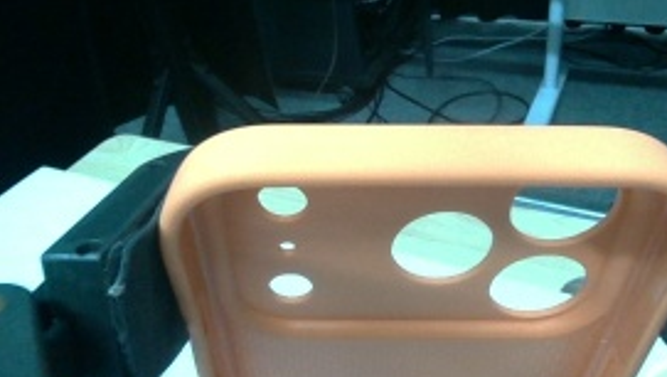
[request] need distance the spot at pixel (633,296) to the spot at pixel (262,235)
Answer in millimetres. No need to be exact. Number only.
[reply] 59
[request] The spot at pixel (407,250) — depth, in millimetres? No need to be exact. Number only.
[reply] 427
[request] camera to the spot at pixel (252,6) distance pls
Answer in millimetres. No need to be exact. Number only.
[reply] 1387
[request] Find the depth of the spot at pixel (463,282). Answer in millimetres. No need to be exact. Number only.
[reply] 86
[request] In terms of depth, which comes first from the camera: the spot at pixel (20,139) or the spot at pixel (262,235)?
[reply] spot at pixel (262,235)
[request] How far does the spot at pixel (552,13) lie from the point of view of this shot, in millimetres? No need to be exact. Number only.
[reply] 1472
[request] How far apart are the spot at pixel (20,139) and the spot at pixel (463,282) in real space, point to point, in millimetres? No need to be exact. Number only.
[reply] 1366
